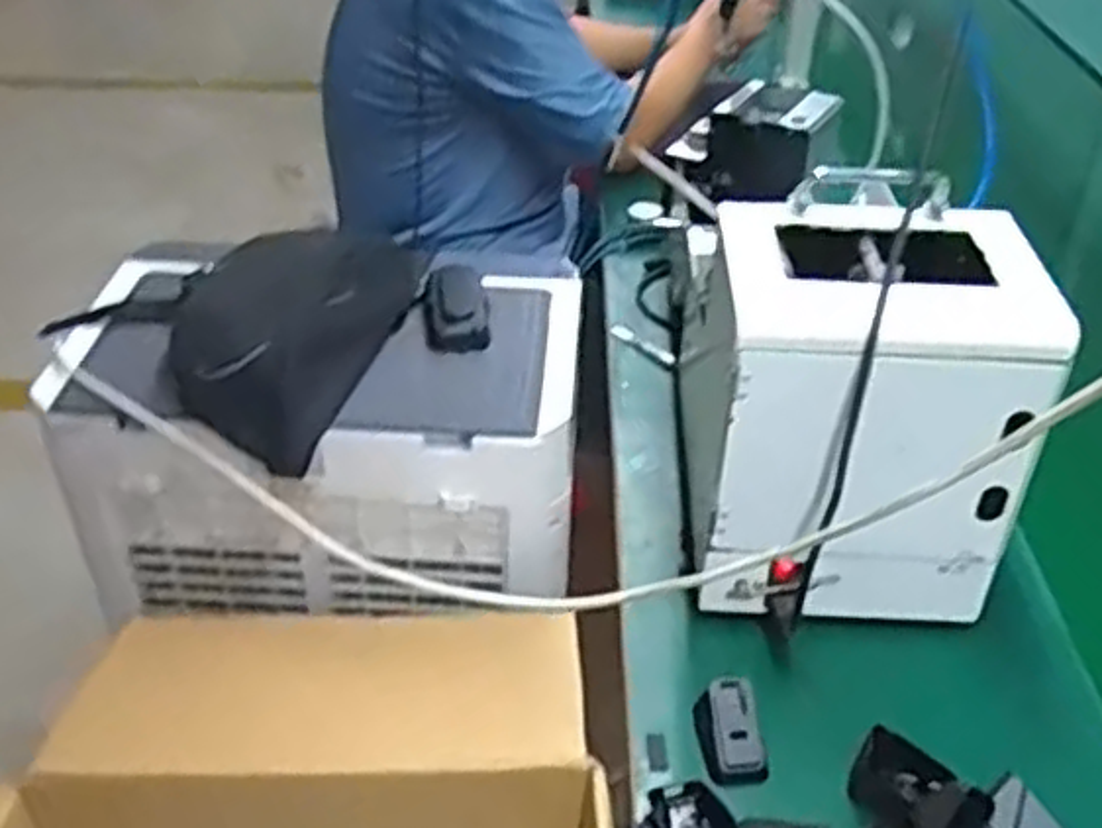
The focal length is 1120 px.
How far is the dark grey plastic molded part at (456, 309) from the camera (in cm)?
104.1
